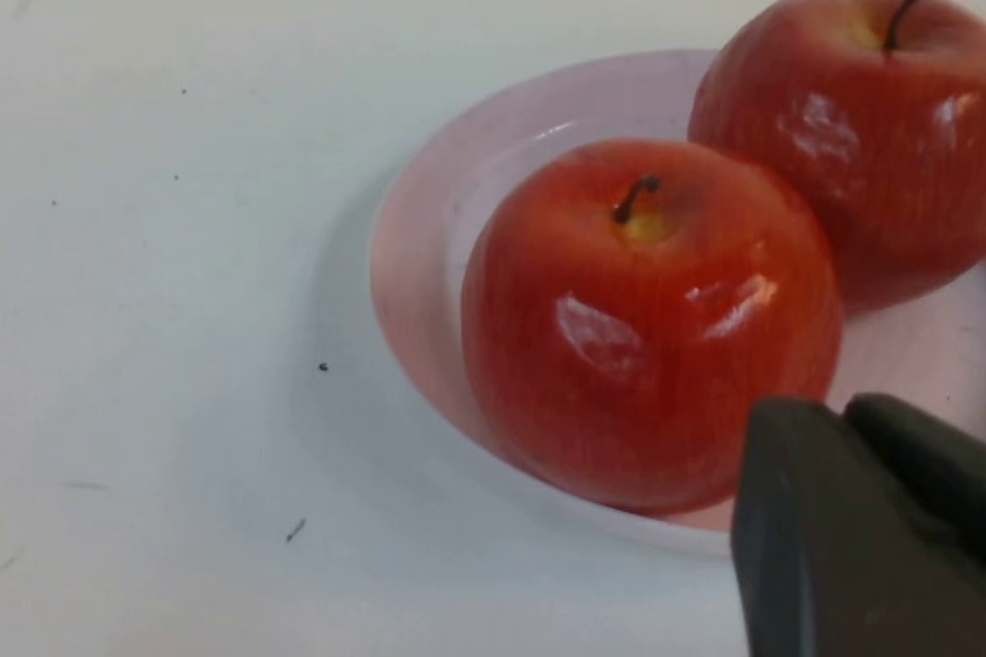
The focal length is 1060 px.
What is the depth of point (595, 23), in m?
0.408
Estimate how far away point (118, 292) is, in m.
0.319
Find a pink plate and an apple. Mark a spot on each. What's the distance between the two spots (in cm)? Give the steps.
Pink plate: at (918, 352), depth ≈ 27.4 cm
Apple: at (649, 289), depth ≈ 20.0 cm
Offset in the image plane ≈ 8.6 cm
Depth offset = 27.4 - 20.0 = 7.4 cm
Total distance = √(offset in the image plane² + depth offset²) = √(8.6² + 7.4²) = 11.3 cm
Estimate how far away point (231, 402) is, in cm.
28.3
